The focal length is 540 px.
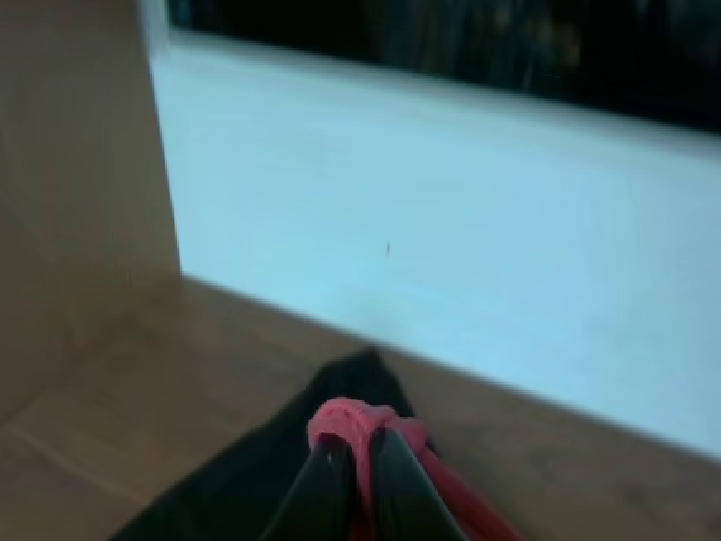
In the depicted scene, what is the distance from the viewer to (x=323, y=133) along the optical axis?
66.2 centimetres

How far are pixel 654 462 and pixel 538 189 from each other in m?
0.38

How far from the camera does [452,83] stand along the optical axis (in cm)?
59.4

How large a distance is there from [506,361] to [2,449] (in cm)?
63.1

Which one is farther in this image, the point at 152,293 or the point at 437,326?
the point at 152,293

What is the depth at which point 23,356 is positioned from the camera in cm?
64.4

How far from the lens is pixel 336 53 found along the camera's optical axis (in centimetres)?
62.6

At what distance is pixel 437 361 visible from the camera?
78.6 cm

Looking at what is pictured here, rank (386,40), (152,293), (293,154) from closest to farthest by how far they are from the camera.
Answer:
(386,40), (293,154), (152,293)

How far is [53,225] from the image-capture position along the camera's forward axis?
0.63 meters

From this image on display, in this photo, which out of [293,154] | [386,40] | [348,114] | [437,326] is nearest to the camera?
[386,40]

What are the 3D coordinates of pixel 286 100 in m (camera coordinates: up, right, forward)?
(0.209, -0.090, 0.658)

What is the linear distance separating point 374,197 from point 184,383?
35.2cm

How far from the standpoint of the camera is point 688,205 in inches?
21.30

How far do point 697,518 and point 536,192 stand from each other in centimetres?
41.9

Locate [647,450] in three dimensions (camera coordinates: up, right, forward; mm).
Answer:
(-231, 368, 684)

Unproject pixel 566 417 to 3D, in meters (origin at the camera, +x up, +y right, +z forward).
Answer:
(-0.197, 0.276, 0.719)

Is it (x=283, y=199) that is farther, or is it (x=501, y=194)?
(x=283, y=199)

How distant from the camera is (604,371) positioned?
0.68 metres

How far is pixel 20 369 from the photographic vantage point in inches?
25.41

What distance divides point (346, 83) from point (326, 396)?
38.7cm

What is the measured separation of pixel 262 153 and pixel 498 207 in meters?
0.32

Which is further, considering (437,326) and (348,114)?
(437,326)
